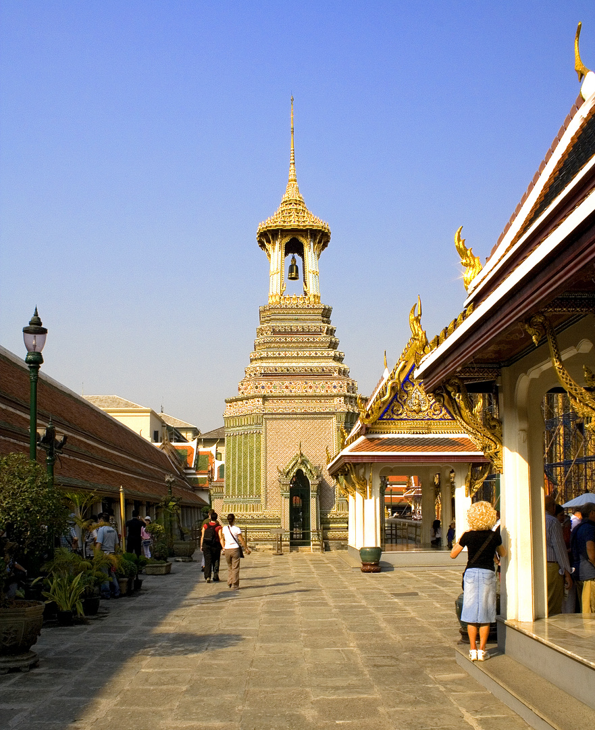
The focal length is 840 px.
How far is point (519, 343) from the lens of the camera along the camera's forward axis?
766 centimetres

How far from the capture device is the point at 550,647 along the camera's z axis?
22.0 feet

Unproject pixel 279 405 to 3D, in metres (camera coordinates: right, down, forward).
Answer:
(-0.64, 1.44, 29.78)

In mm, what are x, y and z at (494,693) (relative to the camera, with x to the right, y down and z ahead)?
(1643, 2747, 7059)

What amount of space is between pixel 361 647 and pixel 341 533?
19.3 meters

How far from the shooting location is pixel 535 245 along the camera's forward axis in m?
5.85

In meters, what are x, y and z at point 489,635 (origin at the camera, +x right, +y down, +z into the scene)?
(1.99, 2.81, 8.78)

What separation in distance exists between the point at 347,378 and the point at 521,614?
2302cm

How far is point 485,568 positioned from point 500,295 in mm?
3051

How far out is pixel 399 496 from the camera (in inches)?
2375

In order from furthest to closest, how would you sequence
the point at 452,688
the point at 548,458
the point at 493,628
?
the point at 548,458
the point at 493,628
the point at 452,688

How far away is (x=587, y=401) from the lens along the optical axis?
16.8 feet

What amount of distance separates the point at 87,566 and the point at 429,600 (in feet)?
17.9

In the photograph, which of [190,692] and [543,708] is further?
[190,692]

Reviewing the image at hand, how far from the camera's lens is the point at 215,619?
1197 centimetres

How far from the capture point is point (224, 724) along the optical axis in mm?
6375

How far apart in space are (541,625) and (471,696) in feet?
3.84

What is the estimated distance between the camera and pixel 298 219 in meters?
33.5

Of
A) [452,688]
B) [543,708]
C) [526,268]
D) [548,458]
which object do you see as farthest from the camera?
[548,458]

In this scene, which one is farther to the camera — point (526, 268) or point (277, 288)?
point (277, 288)

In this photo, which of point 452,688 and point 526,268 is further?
point 452,688

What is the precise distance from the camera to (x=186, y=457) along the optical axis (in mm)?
57781

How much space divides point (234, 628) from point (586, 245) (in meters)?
8.19
